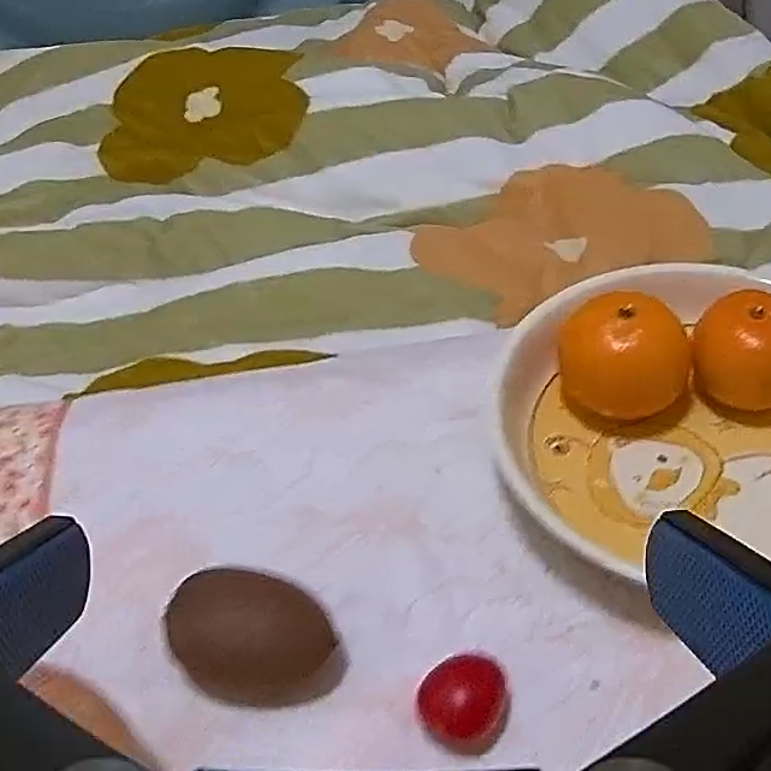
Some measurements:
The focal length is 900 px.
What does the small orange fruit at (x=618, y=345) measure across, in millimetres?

approximately 58 mm

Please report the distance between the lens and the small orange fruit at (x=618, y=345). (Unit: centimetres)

approximately 37.8 cm

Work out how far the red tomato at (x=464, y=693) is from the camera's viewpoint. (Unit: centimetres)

approximately 28.8 cm

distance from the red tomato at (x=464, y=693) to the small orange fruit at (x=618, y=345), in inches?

approximately 6.5 in

